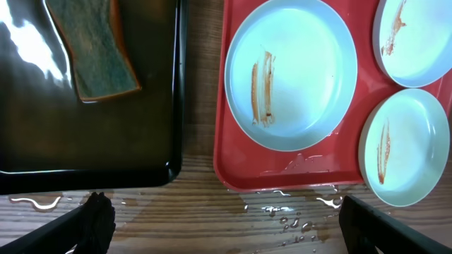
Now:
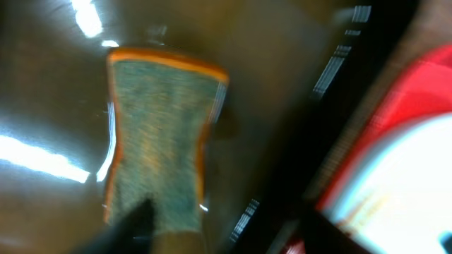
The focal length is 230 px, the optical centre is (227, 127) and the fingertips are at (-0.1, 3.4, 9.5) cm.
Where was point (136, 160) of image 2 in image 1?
[81, 51]
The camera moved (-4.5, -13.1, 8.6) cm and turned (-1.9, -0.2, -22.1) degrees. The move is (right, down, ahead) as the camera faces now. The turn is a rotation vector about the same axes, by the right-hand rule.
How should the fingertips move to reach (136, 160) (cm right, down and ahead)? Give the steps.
Match in image 1: (81, 51)
Lens distortion: small
Corrected for the turn = (81, 51) rotated by (1.9, 0.2, 22.1) degrees = (121, -7)
Parallax in y = -7 - 160 = -167 px
Pixels from centre = -7 - 127 = -134 px
Depth = (focal length × move down - pixels from centre × move ahead) / parallax = (230 × (-13.1) - (-134) × 8.6) / (-167) = (-3013 - (-1152.4)) / (-167) = -1860.6 / (-167) = 11.1 cm
Right of the camera = (x - centre x) × depth / focal length = (136 - 227) × 11.1 / 230 = -4.4 cm
Down from the camera = (y - centre y) × depth / focal length = (160 - 127) × 11.1 / 230 = 1.6 cm
Offset = (right, down, depth) - fingertips = (-4.4, 1.6, 11.1) - (-0.1, 3.4, 9.5) = (-4.3, -1.8, 1.6) cm
Between the fingers? no
